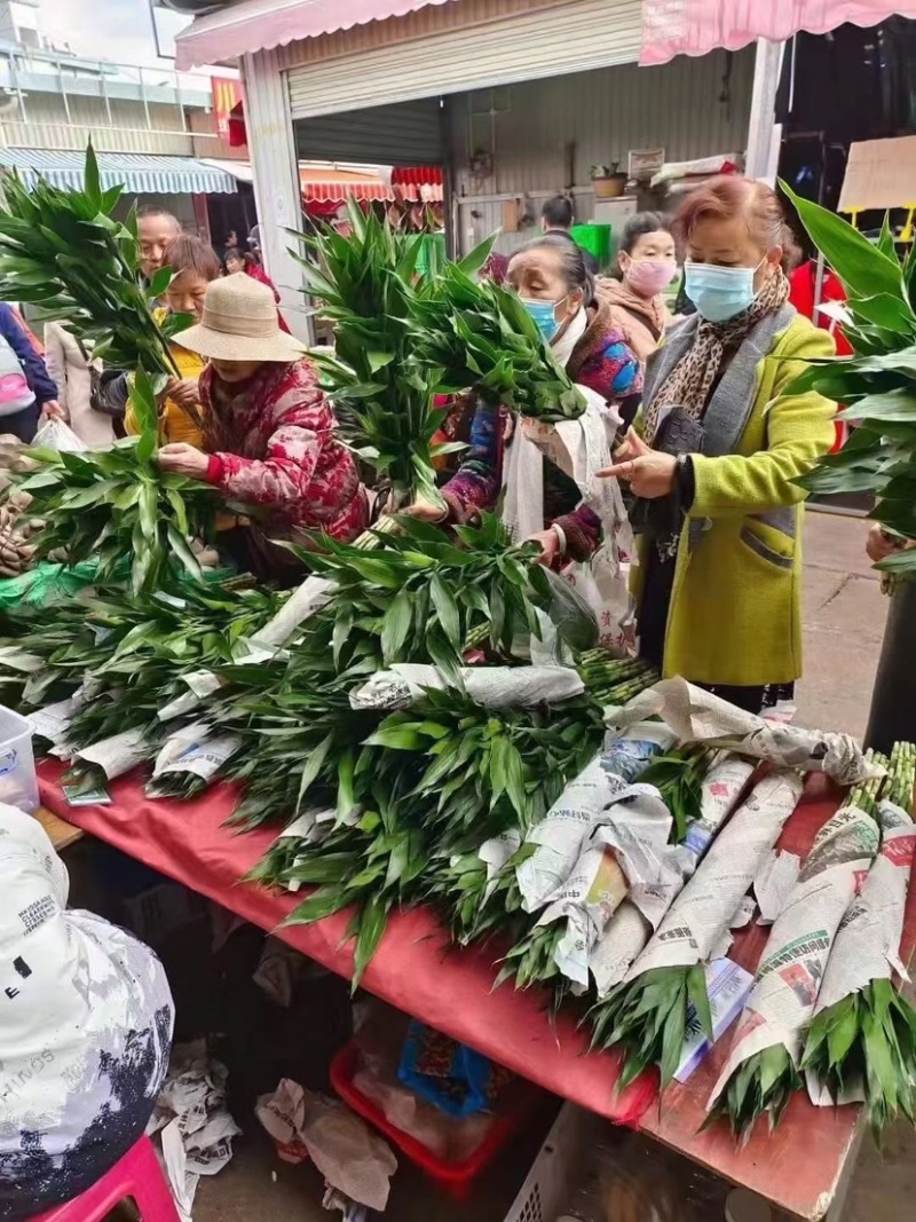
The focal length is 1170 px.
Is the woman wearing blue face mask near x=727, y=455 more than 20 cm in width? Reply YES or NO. YES
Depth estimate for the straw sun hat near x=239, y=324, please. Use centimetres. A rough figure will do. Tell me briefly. Roughly 274 cm from the viewpoint.
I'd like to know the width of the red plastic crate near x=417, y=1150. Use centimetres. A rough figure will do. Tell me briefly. Approximately 37 cm.
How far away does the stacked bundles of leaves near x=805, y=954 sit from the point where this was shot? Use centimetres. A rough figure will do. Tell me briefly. I'd say 181 cm.
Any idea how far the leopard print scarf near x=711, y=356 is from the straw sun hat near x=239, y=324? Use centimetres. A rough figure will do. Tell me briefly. 108 cm
